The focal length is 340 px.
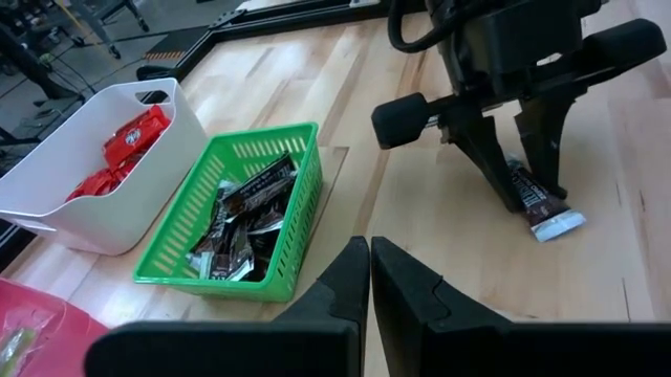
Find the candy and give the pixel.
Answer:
[543, 205]

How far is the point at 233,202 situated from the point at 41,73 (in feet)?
12.62

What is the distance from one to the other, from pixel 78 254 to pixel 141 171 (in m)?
0.12

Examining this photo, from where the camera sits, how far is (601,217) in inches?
8.94

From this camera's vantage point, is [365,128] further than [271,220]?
Yes

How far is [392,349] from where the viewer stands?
0.258ft

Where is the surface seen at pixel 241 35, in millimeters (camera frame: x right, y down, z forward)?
(-179, -288, 622)

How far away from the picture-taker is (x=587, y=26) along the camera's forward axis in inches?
14.36

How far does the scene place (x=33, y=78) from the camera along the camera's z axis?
2.96m

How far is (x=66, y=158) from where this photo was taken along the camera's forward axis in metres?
0.39

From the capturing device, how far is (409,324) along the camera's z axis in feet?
0.21

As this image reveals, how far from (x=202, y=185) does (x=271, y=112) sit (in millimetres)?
162

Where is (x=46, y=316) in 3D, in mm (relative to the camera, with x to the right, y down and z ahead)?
(-267, 115, 308)

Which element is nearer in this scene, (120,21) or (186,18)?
(186,18)

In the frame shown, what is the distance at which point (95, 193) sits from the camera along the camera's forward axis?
0.38 meters

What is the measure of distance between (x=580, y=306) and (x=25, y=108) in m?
4.39

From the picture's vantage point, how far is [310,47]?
51.8 centimetres

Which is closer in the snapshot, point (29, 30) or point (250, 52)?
point (250, 52)
